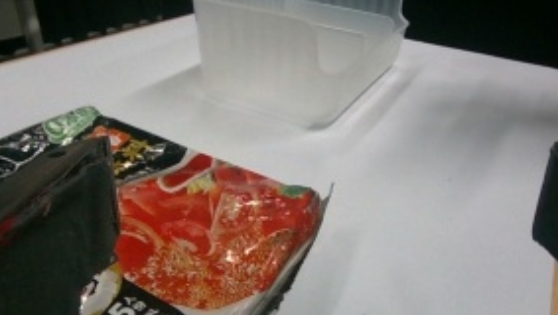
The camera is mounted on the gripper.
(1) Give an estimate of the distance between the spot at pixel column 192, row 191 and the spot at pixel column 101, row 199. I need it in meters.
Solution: Best guess: 0.14 m.
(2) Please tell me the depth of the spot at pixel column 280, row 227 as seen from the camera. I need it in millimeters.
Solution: Depth: 200 mm.
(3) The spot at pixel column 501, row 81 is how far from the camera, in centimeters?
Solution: Roughly 47 cm from the viewpoint.
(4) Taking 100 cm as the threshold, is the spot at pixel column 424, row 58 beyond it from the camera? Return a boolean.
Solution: false
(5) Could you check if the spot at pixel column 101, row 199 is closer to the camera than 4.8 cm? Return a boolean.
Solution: false
